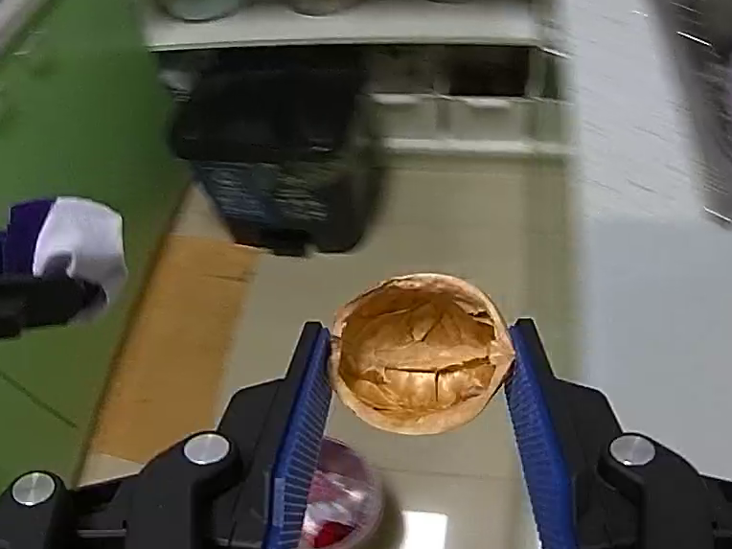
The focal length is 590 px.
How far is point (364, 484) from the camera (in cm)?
99.1
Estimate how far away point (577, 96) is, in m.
0.451
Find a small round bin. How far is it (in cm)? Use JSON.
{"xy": [335, 499], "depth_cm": 97.5}
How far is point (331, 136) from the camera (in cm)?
113.3
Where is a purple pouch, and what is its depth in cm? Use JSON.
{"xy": [75, 236], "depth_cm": 16.7}
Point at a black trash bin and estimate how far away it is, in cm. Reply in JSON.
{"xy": [275, 158], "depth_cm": 113.4}
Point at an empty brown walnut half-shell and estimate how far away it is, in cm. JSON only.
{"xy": [421, 354], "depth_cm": 11.8}
